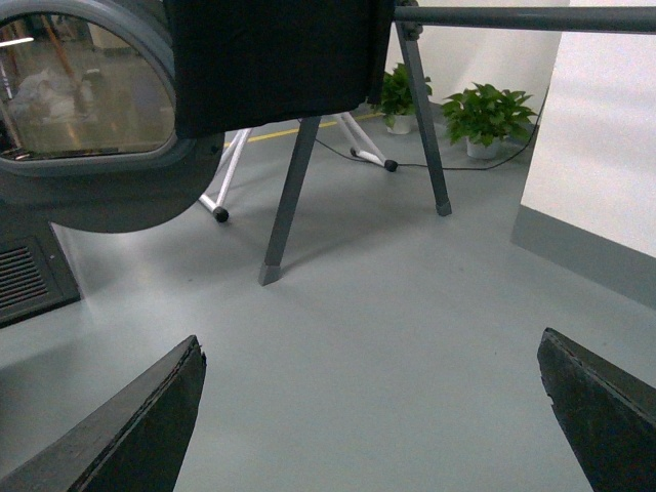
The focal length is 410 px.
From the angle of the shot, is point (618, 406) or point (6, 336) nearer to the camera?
point (618, 406)

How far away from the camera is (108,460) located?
64 mm

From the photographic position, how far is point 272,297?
103.4 centimetres

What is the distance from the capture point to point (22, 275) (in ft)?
3.278

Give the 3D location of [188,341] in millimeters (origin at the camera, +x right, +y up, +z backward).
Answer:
(-33, -22, -97)

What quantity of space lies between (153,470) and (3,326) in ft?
3.937

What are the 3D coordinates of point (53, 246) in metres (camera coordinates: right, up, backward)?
(-0.701, 0.011, -1.033)

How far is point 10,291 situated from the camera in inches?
39.13

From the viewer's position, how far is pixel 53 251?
3.391 ft

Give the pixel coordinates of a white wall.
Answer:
[605, 133]

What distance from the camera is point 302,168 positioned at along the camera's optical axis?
904mm

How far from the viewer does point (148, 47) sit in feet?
2.116

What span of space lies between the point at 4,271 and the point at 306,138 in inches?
31.41

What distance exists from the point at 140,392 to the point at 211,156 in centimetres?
72.7

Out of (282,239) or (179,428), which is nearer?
(179,428)

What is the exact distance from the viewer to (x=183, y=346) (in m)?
0.092

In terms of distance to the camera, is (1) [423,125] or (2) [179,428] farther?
(1) [423,125]

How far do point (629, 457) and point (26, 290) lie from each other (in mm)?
1243
